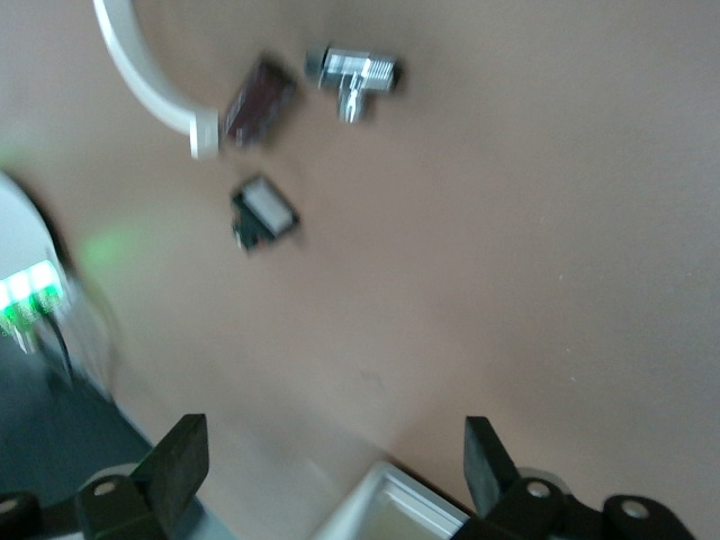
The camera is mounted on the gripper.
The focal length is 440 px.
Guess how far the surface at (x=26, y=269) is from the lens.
50.9 cm.
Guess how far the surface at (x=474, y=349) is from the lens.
34.1 cm.
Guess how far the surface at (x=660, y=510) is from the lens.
9.6 cm.
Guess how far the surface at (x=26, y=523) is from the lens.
9.4 cm.
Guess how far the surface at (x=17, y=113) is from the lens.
44.5 cm.
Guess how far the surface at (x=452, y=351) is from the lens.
35.1 cm.
